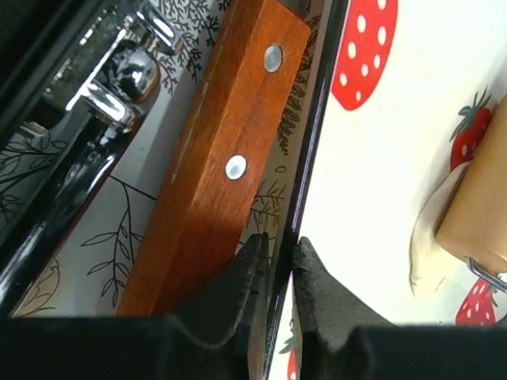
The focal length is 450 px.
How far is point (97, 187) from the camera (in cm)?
9.9
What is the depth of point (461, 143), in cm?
24.1
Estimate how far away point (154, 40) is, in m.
0.07
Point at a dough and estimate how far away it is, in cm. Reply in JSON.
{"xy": [433, 261], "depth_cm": 26.3}
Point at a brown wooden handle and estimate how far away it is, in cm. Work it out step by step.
Location: (203, 199)
Edge pixels: (177, 146), (260, 176)
Apparent size = √((260 − 177)² + (176 − 146)²) = 88 px
True size ≈ 2.3 cm
Distance from the camera = focal length × true size / apparent size = 450 × 2.3 / 88 = 11.8 cm
